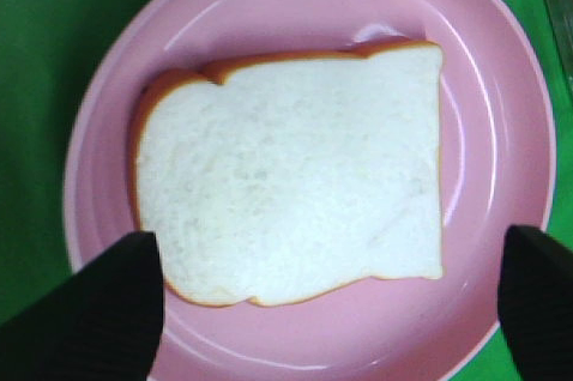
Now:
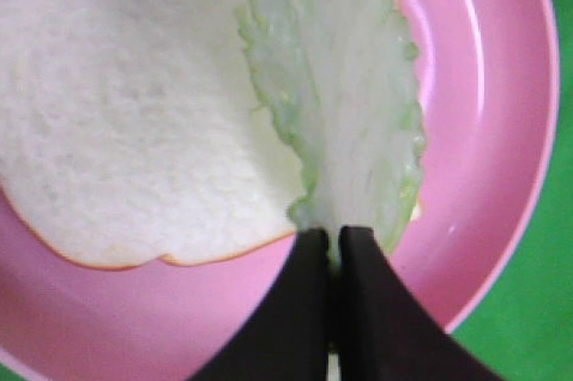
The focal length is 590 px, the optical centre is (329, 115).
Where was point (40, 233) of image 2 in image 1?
[166, 276]
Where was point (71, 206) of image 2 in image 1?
[191, 257]
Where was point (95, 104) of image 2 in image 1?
[217, 182]
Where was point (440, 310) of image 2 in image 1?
[452, 354]
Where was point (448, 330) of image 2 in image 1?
[458, 369]
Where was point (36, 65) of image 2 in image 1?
[181, 152]
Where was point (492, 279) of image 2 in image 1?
[494, 331]
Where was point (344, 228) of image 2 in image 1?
moved
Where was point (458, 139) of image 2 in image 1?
[473, 215]
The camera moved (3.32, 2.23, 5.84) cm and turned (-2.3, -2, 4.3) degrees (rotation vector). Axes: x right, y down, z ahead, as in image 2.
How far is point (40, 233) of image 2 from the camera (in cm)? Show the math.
Match in image 1: (166, 276)
Lens distortion: small
Corrected for the turn = (166, 276) rotated by (2.3, 2, -4.3) degrees = (201, 260)
Parallax in x = 201 - 40 = 161 px
Pixels from centre = 201 - 329 = -128 px
Depth = (focal length * move right - pixels from centre * move ahead) / parallax = (590 * 3.32 - (-128) * 5.84) / 161 = (1958.8 - (-747.52)) / 161 = 2706.32 / 161 = 16.8 cm
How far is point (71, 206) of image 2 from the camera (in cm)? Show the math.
Match in image 1: (191, 257)
Lens distortion: small
Corrected for the turn = (191, 257) rotated by (2.3, 2, -4.3) degrees = (224, 240)
Parallax in x = 224 - 71 = 153 px
Pixels from centre = 224 - 329 = -105 px
Depth = (focal length * move right - pixels from centre * move ahead) / parallax = (590 * 3.32 - (-105) * 5.84) / 153 = (1958.8 - (-613.2)) / 153 = 2572 / 153 = 16.8 cm
